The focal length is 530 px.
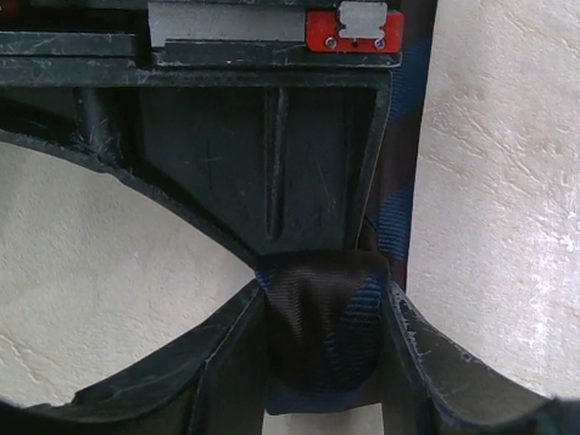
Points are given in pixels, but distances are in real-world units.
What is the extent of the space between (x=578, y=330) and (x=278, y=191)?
116 mm

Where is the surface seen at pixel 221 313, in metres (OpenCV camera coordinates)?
(-0.015, 0.021, 0.118)

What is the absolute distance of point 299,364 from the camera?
137mm

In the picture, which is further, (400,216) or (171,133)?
(400,216)

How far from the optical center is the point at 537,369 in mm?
167

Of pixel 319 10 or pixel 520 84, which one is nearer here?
pixel 319 10

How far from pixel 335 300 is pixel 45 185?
0.398 feet

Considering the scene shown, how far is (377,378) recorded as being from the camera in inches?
5.44

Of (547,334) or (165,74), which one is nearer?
(165,74)

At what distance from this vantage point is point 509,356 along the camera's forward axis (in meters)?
0.169

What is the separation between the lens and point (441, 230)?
0.591 ft

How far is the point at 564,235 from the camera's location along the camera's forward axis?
0.175 m

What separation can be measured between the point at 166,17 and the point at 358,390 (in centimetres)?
10.0

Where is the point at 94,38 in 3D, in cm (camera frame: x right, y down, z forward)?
(-3.4, -3.2, 9.7)

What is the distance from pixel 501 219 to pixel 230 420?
0.122m

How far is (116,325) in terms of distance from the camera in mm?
184

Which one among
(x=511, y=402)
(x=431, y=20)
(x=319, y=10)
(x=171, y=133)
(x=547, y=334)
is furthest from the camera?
(x=431, y=20)

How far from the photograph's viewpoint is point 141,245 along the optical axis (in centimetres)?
18.9

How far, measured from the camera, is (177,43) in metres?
0.097

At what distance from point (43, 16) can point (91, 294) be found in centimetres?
11.0

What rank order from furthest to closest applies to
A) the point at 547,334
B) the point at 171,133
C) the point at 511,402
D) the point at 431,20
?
the point at 431,20
the point at 547,334
the point at 171,133
the point at 511,402

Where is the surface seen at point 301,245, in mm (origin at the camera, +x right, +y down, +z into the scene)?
(4, 7, 142)

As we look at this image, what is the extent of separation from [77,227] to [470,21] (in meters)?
0.164
